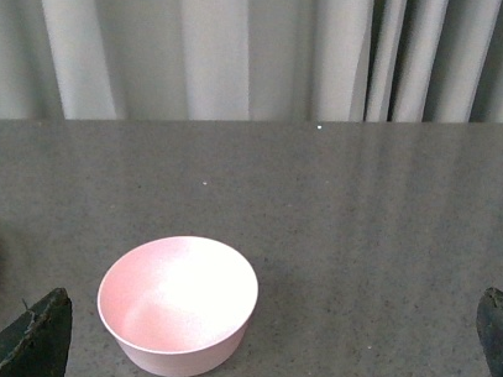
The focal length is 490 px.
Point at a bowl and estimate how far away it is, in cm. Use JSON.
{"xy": [177, 298], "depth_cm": 42.3}
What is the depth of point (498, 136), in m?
0.688
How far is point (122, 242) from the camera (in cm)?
48.9
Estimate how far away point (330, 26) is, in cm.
63.9
